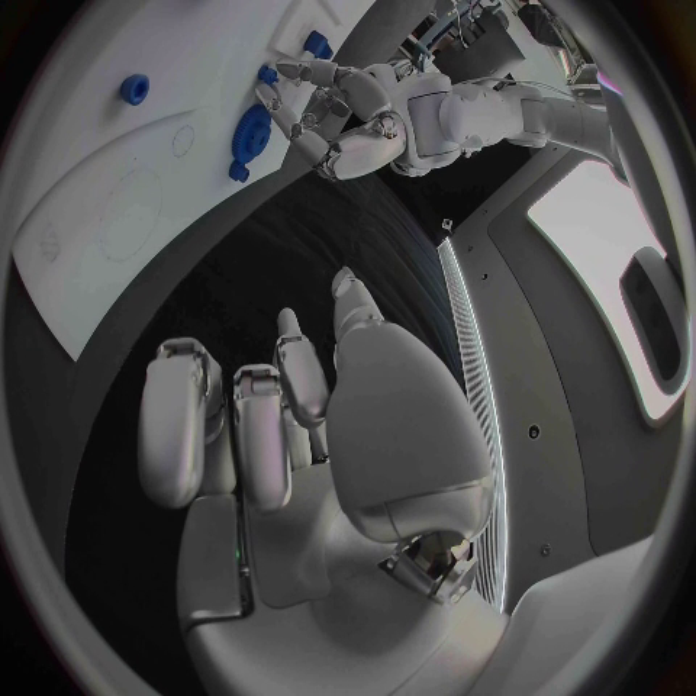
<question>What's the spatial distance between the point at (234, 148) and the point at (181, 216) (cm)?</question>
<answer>7.8</answer>
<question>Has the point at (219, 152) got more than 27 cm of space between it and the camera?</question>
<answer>no</answer>
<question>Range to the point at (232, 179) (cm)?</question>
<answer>17.1</answer>
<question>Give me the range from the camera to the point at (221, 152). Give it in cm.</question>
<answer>13.7</answer>
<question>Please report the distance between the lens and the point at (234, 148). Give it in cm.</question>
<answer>14.5</answer>
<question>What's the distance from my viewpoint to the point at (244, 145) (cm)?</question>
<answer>14.7</answer>
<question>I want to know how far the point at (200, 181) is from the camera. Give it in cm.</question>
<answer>13.5</answer>
